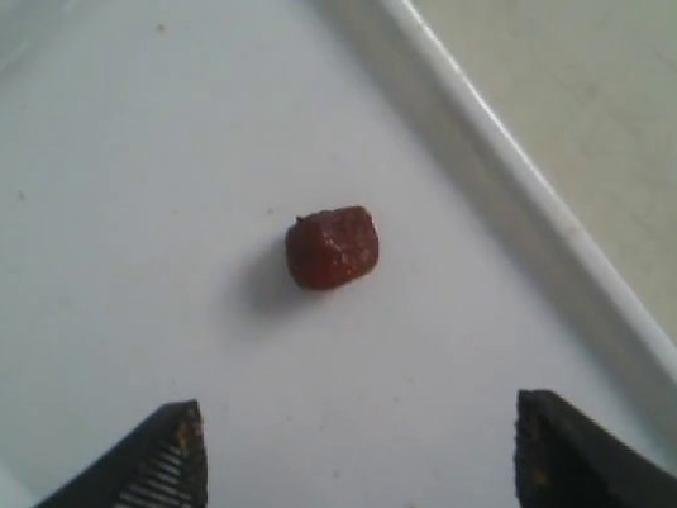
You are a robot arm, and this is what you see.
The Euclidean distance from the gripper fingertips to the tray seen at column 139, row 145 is 10.5 centimeters.
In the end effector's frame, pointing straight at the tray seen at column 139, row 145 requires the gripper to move up.
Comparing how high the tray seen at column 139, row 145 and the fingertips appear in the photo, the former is higher.
